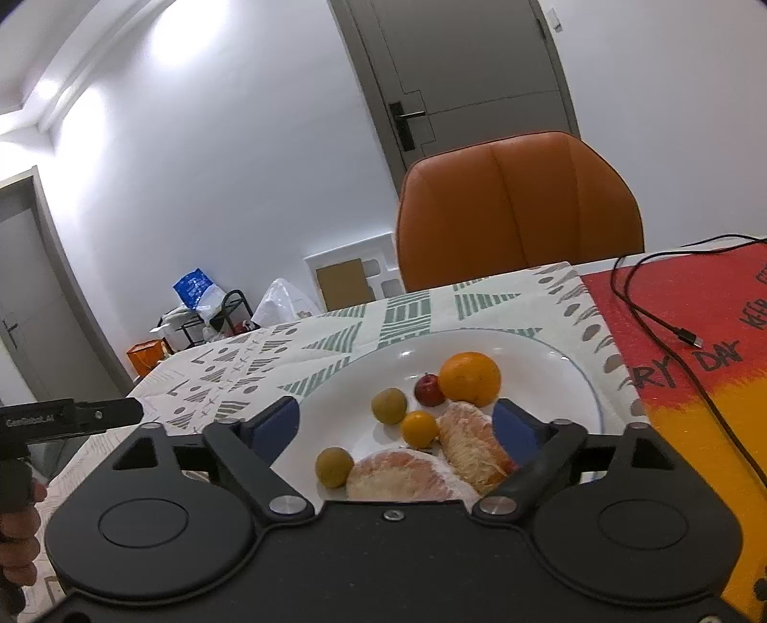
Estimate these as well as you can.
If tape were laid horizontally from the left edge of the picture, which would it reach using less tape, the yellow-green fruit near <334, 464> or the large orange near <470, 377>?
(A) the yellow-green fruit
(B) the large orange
A
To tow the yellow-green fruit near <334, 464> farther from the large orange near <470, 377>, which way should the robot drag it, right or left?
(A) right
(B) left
B
